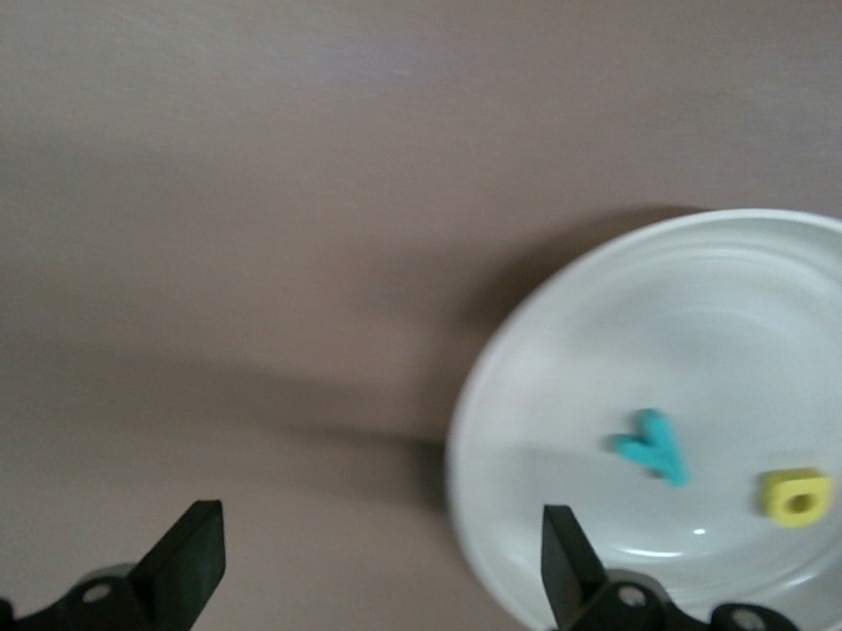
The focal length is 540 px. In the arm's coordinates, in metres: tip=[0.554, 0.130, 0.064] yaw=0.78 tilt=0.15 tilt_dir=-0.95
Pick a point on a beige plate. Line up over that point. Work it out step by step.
Beige plate: pixel (701, 319)
Spot straight below the gripper: (399, 418)
Offset right in the image: about 0.119 m
Offset up in the image: about 0.044 m
Image right, in the arm's axes = (cos(yaw), sin(yaw)) = (cos(0.78), sin(0.78)) = (0.711, 0.703)
Image up, in the arm's axes = (-sin(yaw), cos(yaw)) = (-0.703, 0.711)
Move = offset right * image right + offset up * image up = 0.119 * (0.711, 0.703) + 0.044 * (-0.703, 0.711) = (0.054, 0.115) m
Target = tip + move = (0.554, 0.130) + (0.054, 0.115) = (0.608, 0.245) m
Length of the move = sqrt(0.054^2 + 0.115^2) = 0.127 m
Lined up to begin with (within 0.02 m)? 0.127 >= 0.02, so no
